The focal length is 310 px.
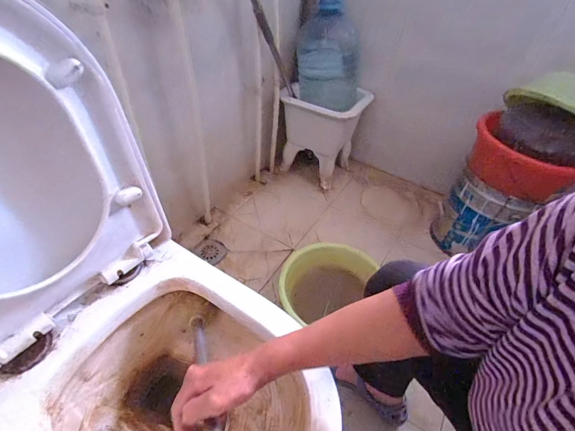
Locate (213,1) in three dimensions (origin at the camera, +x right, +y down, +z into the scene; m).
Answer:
(-0.195, -0.563, 0.807)

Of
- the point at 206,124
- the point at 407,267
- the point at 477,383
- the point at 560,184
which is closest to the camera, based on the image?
the point at 477,383

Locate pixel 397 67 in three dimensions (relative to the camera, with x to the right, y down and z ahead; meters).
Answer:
(0.399, -0.536, 1.114)

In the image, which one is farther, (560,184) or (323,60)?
(323,60)

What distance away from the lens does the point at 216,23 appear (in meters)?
0.863

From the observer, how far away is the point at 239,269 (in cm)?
101.5

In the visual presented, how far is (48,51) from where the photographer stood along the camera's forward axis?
0.329 metres

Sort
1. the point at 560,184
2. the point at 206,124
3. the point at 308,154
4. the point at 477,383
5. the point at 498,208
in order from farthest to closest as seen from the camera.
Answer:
the point at 308,154, the point at 206,124, the point at 498,208, the point at 560,184, the point at 477,383

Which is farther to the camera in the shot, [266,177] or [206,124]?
[266,177]

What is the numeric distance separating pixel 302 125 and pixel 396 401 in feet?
3.173

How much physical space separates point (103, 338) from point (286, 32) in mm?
1021

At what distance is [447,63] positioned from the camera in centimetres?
103.5

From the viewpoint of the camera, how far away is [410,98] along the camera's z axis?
1.242 m

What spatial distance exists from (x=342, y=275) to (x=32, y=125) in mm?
807

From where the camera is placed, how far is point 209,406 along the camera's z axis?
340mm

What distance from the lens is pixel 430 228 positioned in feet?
3.902

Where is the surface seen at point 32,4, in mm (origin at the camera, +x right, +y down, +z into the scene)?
(-253, -210, 306)

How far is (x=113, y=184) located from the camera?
44.2 cm

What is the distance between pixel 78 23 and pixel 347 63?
834 mm

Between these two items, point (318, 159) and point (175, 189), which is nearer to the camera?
point (175, 189)

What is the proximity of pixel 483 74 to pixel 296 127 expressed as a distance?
682 mm

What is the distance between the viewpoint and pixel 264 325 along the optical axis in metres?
0.501

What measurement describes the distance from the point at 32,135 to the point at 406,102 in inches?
49.02
